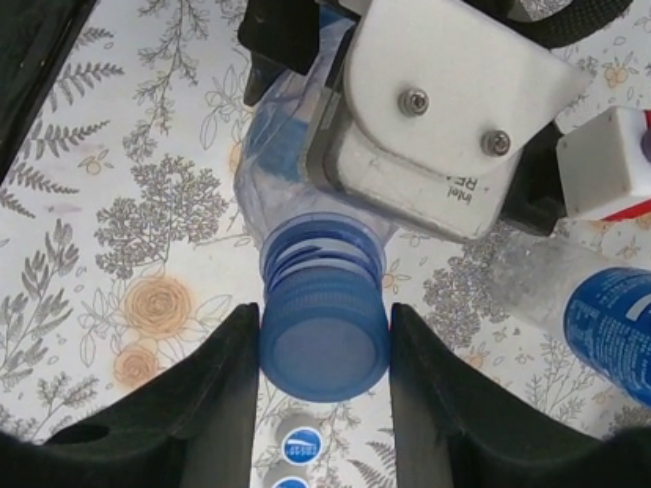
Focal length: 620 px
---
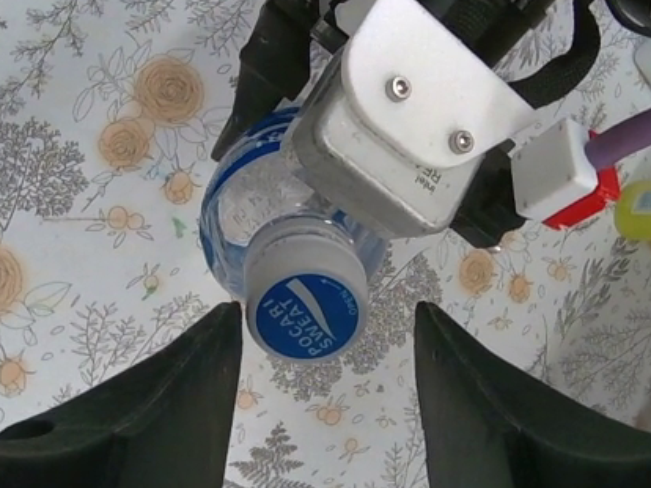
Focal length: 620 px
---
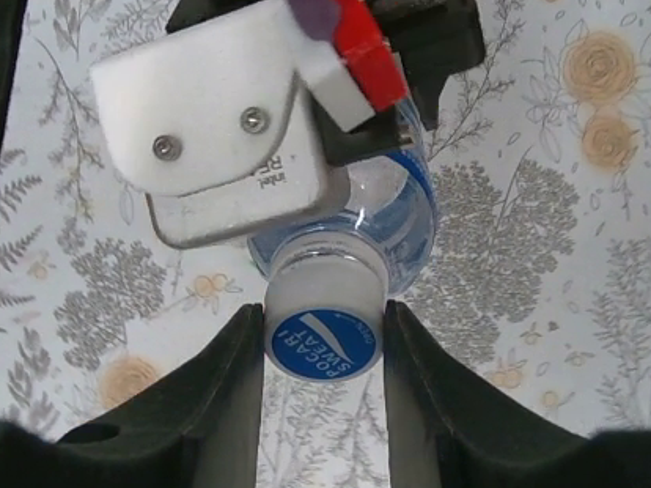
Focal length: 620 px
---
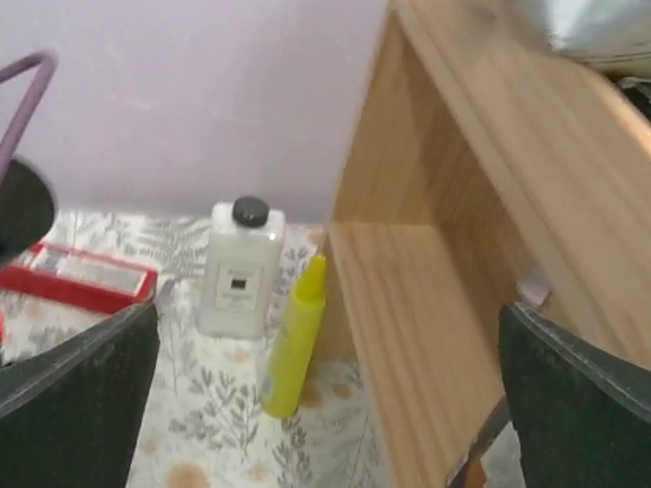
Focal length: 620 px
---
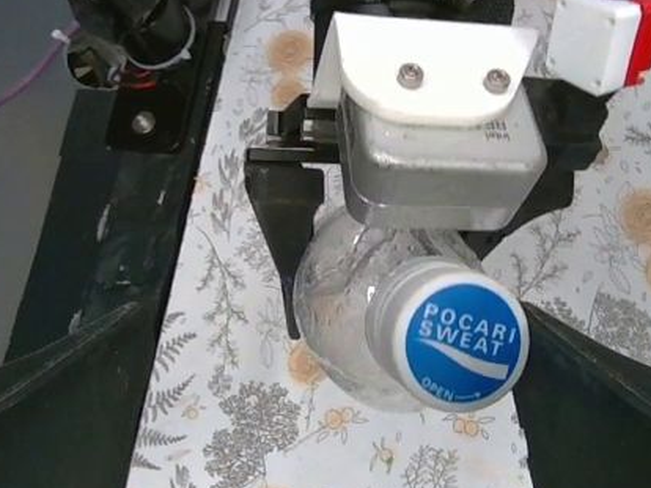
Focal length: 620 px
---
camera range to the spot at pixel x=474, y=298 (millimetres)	124
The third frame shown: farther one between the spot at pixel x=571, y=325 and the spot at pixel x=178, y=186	spot at pixel x=571, y=325
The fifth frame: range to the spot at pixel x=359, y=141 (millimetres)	132
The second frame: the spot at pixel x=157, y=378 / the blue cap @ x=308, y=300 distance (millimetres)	54
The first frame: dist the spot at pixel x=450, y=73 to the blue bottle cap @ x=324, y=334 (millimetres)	61
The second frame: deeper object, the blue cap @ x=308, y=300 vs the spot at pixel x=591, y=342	spot at pixel x=591, y=342
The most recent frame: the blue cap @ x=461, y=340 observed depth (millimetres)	124
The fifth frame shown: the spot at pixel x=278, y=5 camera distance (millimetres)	529
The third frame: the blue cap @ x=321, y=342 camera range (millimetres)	137
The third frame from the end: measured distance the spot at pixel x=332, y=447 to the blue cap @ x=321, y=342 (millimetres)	240
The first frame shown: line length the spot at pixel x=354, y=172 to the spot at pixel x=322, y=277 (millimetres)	31
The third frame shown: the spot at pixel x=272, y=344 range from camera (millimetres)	131
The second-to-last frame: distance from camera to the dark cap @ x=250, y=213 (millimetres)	606
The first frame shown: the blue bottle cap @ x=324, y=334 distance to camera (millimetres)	136
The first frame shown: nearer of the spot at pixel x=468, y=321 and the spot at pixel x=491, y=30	spot at pixel x=491, y=30
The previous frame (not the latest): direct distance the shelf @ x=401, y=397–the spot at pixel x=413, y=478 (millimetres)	60
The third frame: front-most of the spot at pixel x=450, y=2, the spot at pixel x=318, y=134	spot at pixel x=318, y=134
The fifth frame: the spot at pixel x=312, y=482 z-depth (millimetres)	412
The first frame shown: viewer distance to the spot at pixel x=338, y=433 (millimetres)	429
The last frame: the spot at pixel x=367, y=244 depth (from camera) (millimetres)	165
